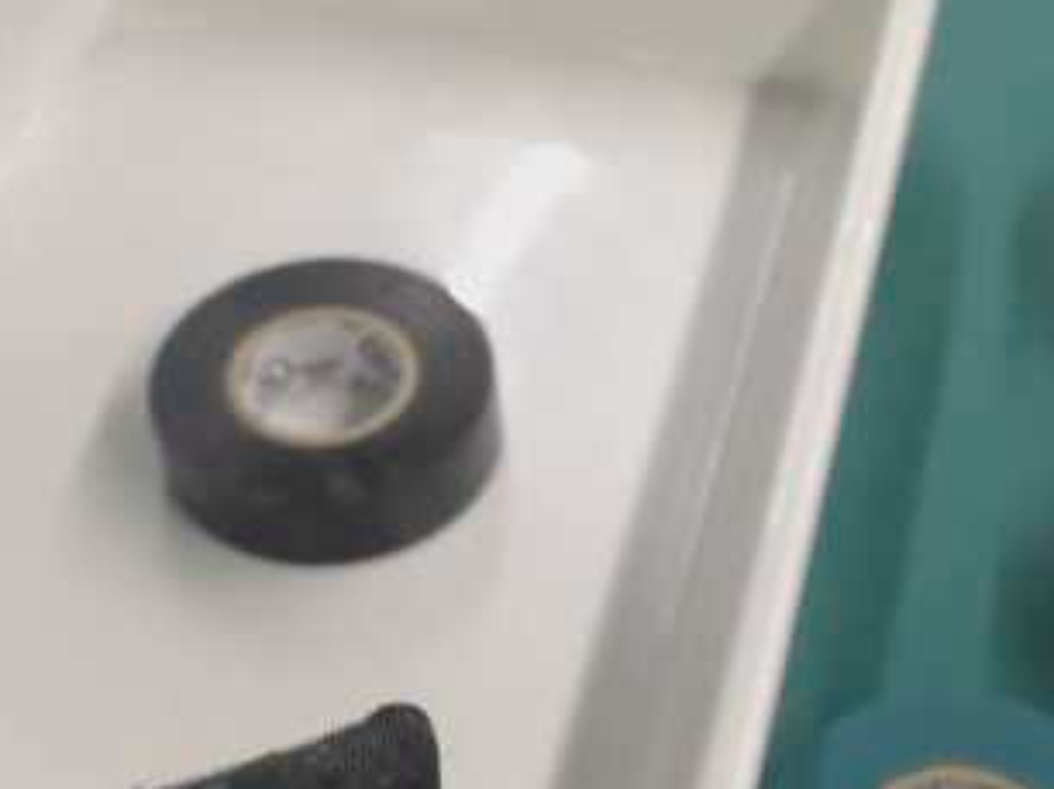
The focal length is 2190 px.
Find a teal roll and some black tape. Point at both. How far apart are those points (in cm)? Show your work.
Teal roll: pixel (997, 776), depth ~ 37.9 cm
Black tape: pixel (325, 397), depth ~ 44.0 cm
Difference across the image ~ 14.9 cm
Depth difference = 44.0 - 37.9 = 6.1 cm
Distance = sqrt(difference across the image**2 + depth difference**2) = sqrt(14.9**2 + 6.1**2) = 16.1 cm
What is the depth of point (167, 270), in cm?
47.1
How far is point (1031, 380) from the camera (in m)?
0.463
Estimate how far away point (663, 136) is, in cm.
50.4
